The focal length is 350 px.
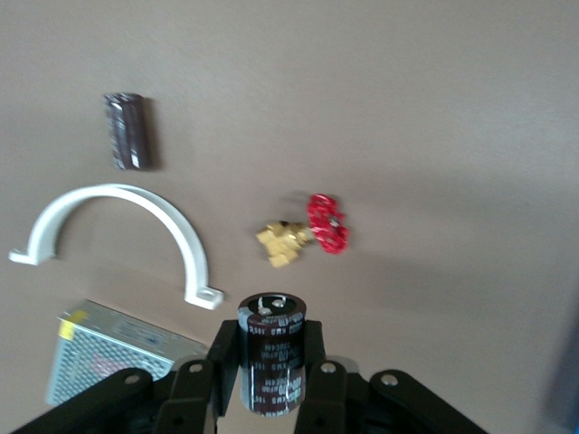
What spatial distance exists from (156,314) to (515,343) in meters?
0.350

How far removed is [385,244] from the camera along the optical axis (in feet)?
1.040

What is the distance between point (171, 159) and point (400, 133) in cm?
20.2

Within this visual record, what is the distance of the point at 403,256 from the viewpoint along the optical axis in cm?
31.8

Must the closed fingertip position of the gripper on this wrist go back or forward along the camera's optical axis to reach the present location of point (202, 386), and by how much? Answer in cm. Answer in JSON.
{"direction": "back", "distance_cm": 5.7}

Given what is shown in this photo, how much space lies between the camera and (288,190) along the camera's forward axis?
1.027 ft

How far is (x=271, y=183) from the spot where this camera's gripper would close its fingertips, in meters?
0.176

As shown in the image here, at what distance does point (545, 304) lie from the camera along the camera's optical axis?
319 millimetres

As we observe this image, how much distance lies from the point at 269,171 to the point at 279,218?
0.142ft

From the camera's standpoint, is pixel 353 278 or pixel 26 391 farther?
pixel 26 391

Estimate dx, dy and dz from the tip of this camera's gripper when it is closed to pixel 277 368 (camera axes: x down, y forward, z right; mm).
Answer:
(0, -16, 4)

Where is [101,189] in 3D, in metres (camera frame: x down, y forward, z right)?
(-0.027, 0.304, -0.166)

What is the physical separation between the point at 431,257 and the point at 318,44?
207mm

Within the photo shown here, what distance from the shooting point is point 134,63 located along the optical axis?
0.979 feet

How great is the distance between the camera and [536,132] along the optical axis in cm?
28.5

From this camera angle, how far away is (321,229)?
0.272m

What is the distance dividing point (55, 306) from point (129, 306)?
0.082m

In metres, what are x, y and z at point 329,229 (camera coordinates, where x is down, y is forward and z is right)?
(0.006, 0.274, 0.029)

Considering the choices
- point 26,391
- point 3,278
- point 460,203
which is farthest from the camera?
point 26,391

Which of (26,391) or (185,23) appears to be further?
(26,391)

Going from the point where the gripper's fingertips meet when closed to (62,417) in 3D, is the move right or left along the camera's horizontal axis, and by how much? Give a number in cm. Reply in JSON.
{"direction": "left", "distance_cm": 5.0}

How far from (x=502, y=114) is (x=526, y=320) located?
19.0 cm

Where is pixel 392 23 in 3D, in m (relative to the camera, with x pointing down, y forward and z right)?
(-0.157, 0.275, 0.079)

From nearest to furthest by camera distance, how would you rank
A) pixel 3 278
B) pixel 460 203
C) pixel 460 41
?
pixel 460 41
pixel 460 203
pixel 3 278

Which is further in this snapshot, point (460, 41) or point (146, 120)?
point (146, 120)

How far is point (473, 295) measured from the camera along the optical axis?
322mm

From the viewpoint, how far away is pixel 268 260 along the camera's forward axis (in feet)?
1.083
